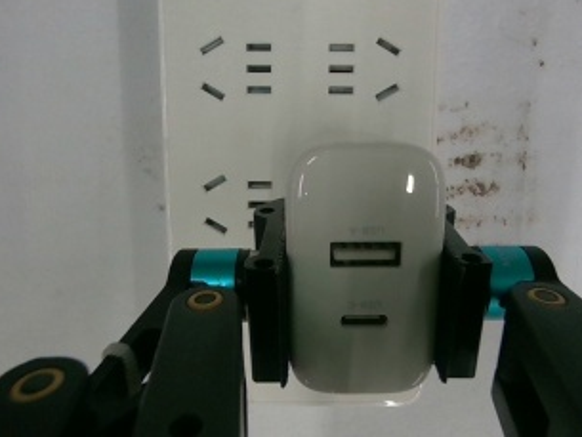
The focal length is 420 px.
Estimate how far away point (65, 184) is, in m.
0.16
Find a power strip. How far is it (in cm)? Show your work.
Pixel: (300, 58)
Edge pixels: (166, 113), (434, 113)
Apparent span = 434 - 166 = 268 px
Real span ≈ 8.3 cm
Depth = focal length × real span / apparent span = 420 × 8.3 / 268 = 13.0 cm
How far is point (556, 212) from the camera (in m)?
0.16
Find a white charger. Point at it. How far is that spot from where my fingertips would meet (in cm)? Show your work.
Where the fingertips would meet: at (339, 231), depth ≈ 11.2 cm
White charger: at (365, 201), depth ≈ 8.2 cm
Ahead = object depth - fingertip depth = 8.2 - 11.2 = -3.0 cm
Right of the fingertips ≈ 0.3 cm
Down from the fingertips ≈ -0.8 cm
Straight-line distance = √(ahead² + right² + down²) = √((-3.0)² + 0.3² + (-0.8)²) = 3.1 cm
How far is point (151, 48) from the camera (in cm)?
15.4
